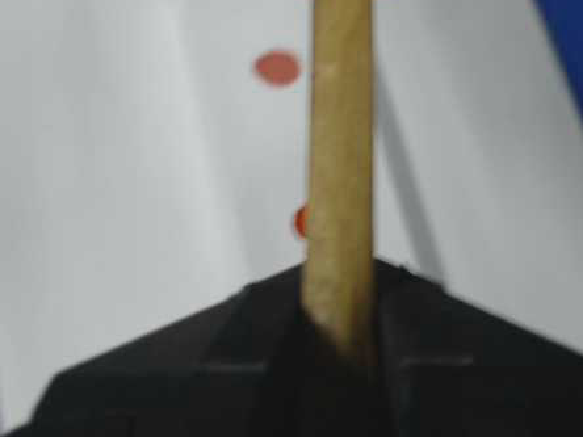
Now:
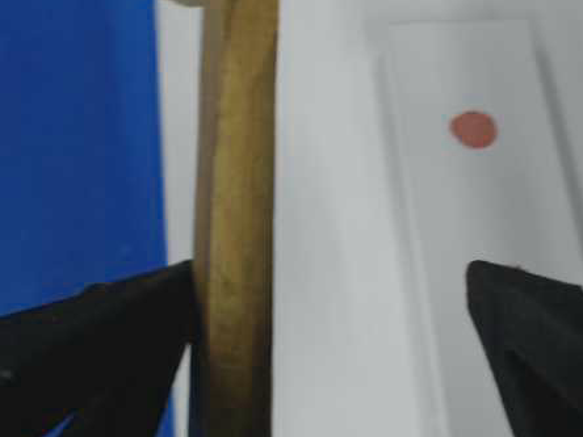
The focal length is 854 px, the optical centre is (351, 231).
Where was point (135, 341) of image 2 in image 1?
on the gripper
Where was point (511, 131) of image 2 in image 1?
hidden
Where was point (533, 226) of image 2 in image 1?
hidden
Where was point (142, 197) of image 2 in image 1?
out of view
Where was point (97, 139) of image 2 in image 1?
out of view
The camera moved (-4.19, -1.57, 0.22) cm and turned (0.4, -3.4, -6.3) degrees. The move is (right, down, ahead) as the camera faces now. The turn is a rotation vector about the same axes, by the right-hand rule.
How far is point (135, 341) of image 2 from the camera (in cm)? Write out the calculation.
Same point in image 1: it moves with the camera, so can't triangulate
Depth ≈ 11.5 cm
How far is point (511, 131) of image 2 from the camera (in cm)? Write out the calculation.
Same point in image 1: hidden, so can't triangulate
Depth ≈ 31.8 cm
